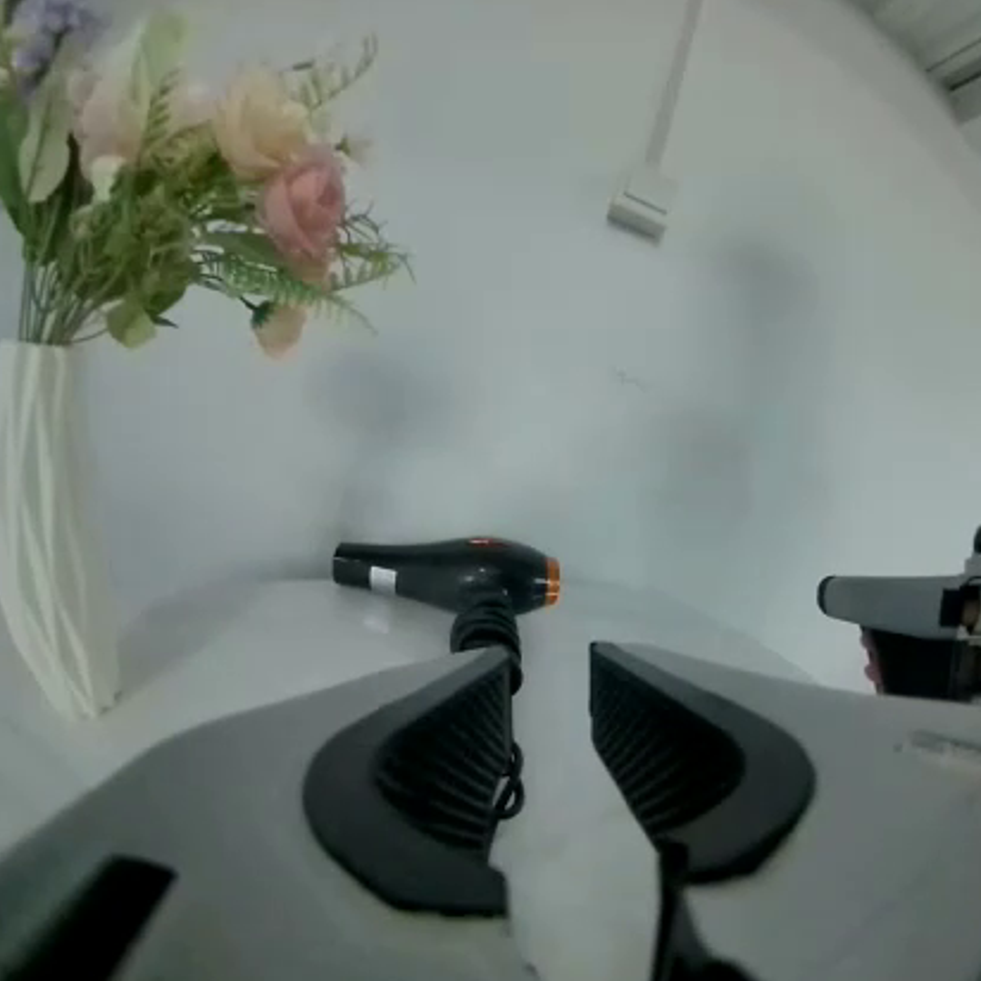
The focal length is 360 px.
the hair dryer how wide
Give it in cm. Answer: 6.8
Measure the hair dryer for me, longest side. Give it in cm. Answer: 24.1
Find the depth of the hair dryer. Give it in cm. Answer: 35.0
